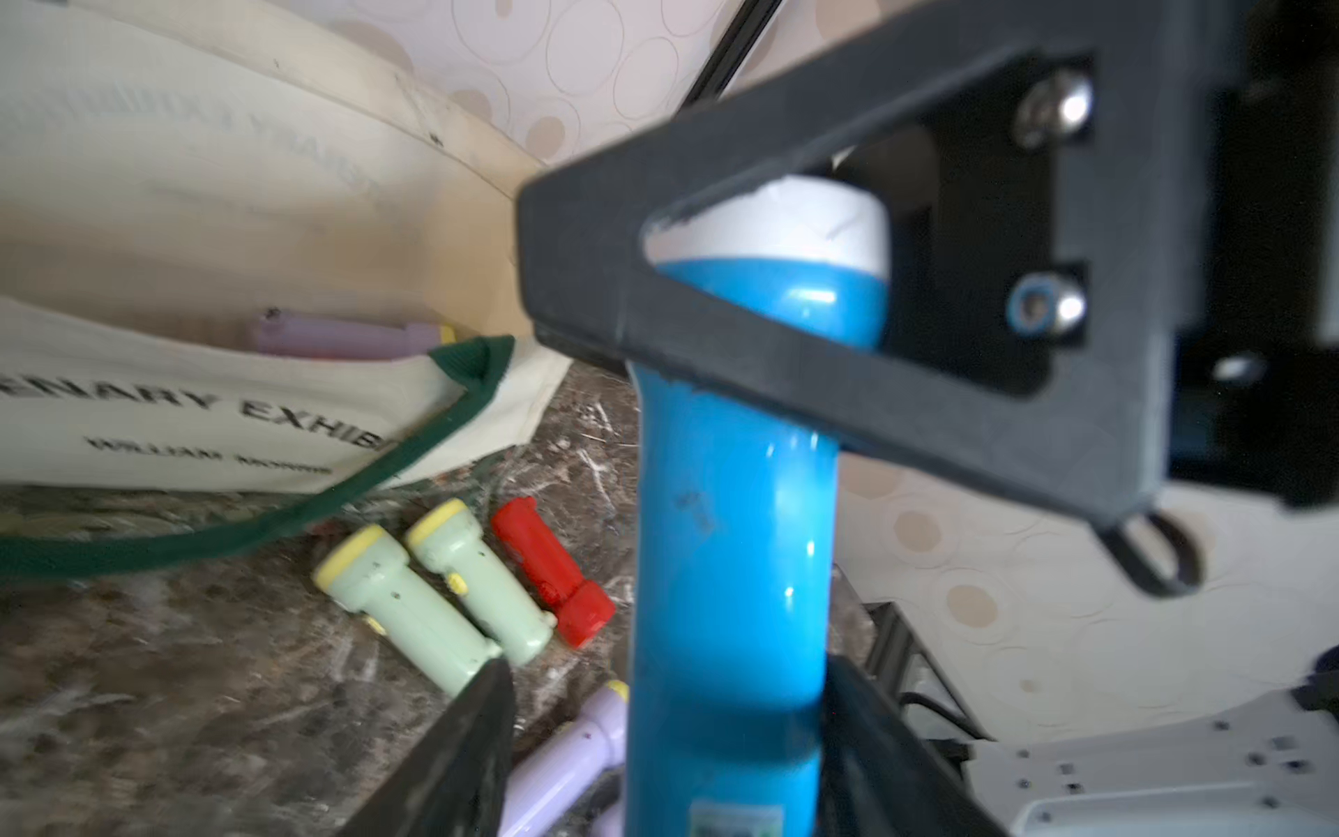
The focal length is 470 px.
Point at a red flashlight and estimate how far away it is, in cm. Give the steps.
Pixel: (583, 608)
Edge pixels: (502, 508), (597, 632)
Apparent size = sqrt((597 - 502)^2 + (632 - 508)^2) = 156 px
Real size: about 11.9 cm
Distance = focal length * real size / apparent size = 470 * 11.9 / 156 = 35.9 cm
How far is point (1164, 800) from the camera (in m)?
0.28
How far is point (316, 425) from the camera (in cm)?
19.8
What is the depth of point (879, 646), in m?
0.62
